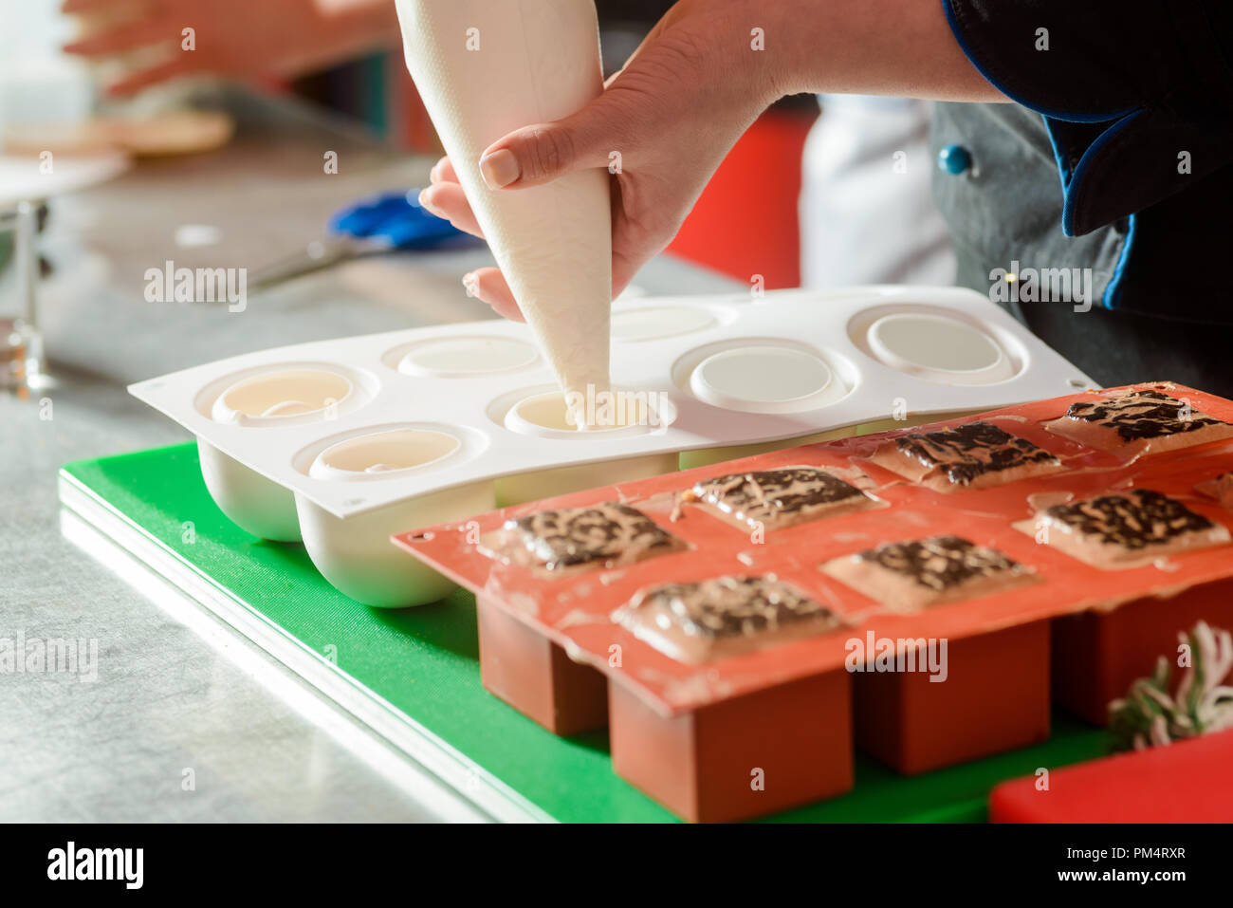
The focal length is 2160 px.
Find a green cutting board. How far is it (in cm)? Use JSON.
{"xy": [454, 687], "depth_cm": 60.8}
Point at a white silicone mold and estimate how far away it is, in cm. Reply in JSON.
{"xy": [522, 443], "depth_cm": 66.7}
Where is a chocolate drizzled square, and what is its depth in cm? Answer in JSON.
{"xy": [731, 606], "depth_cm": 54.4}
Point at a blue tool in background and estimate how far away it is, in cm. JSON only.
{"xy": [370, 236], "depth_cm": 108.3}
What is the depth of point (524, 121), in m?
0.656
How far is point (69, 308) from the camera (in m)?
0.988
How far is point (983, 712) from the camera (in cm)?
56.5
